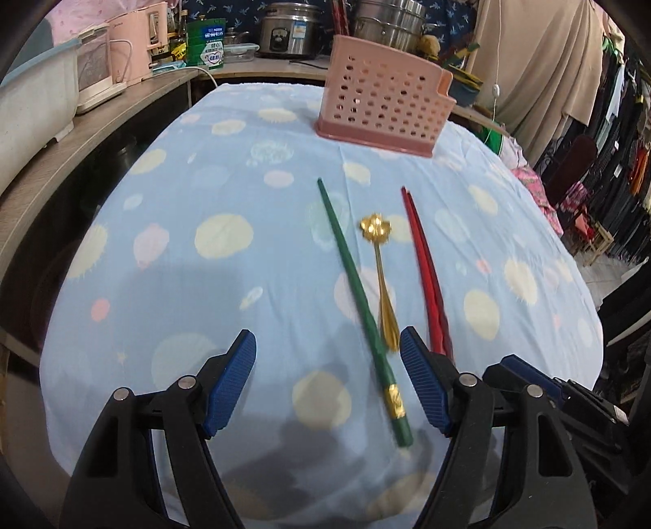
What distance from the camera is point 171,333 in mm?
132

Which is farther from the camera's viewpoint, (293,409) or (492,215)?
(492,215)

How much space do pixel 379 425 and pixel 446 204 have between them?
0.798 ft

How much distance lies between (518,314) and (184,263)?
294 millimetres

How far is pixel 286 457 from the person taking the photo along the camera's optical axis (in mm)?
102

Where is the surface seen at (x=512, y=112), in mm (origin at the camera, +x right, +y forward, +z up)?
(1046, 917, 852)

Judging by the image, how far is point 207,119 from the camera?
301mm

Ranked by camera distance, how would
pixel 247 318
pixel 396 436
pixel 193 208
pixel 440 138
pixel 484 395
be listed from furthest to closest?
pixel 440 138 > pixel 193 208 > pixel 247 318 > pixel 396 436 > pixel 484 395

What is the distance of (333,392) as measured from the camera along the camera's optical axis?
0.427 ft

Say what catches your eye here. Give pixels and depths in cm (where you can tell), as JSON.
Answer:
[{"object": "blue dotted tablecloth", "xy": [243, 171], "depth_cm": 23.5}, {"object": "blue dotted cloth", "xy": [203, 183], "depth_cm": 21.6}, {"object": "rice cooker", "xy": [287, 30]}]

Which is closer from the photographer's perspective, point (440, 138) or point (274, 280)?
point (274, 280)

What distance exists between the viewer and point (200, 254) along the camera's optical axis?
169 mm

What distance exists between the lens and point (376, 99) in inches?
10.41

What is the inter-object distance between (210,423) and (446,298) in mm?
182

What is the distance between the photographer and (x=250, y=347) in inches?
4.37

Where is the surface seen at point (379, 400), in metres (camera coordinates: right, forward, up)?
(0.031, 0.130, -0.081)

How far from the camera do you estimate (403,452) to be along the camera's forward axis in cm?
11.0

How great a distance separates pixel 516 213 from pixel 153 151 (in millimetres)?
531
